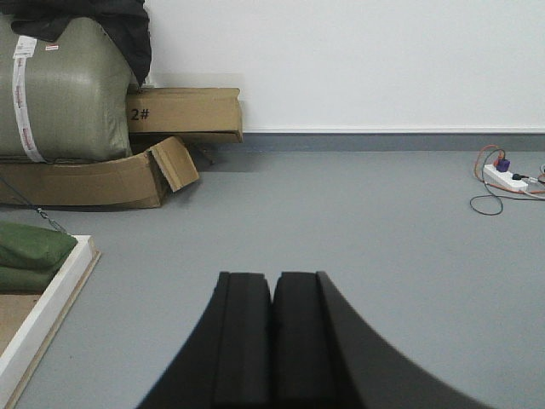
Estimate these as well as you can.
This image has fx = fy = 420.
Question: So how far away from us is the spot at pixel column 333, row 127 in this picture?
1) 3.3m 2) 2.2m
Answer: 2

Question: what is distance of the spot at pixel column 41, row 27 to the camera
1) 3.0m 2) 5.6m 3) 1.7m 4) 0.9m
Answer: 3

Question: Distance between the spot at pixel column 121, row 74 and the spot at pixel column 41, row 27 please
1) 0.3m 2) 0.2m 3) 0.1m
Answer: 1

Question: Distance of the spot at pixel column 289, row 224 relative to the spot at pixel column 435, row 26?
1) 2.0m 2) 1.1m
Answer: 2

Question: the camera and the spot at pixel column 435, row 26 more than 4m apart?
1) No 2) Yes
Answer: 1

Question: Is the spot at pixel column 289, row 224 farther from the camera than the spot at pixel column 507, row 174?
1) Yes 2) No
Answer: 2

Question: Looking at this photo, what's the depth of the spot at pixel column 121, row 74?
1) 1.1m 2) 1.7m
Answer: 2

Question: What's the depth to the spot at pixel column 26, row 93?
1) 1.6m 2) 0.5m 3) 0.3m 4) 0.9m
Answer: 1

